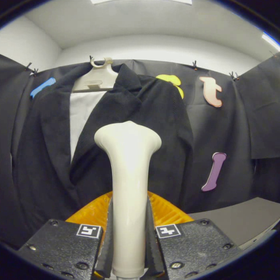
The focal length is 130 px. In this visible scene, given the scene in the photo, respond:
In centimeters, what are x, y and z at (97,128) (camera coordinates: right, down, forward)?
(-7.0, -2.2, 20.7)

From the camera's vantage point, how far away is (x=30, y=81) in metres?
0.72

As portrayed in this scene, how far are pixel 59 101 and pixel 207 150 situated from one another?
76.1cm

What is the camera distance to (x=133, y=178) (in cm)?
12.0

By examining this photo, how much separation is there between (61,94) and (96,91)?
0.08 meters

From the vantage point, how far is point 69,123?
224mm

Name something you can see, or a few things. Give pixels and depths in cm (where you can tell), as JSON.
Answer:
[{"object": "black jacket", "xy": [152, 127]}, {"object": "pale hanger", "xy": [96, 77]}, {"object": "cream garment steamer", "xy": [128, 187], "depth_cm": 11.4}, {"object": "grey tabletop", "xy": [239, 222]}, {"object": "white panel", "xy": [83, 115], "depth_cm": 23.1}]

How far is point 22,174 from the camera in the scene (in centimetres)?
19.2

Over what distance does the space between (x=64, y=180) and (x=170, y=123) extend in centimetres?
22.0

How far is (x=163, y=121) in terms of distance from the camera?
0.23m

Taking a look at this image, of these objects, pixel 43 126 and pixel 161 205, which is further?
pixel 43 126

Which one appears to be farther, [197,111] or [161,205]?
[197,111]

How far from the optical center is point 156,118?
0.766ft

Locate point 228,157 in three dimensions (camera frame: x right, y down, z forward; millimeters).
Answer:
(605, 131, 730)

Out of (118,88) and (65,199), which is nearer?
(65,199)

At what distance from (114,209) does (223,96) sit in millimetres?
1002

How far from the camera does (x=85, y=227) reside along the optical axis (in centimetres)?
6.0

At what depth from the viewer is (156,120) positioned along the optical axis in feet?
0.76
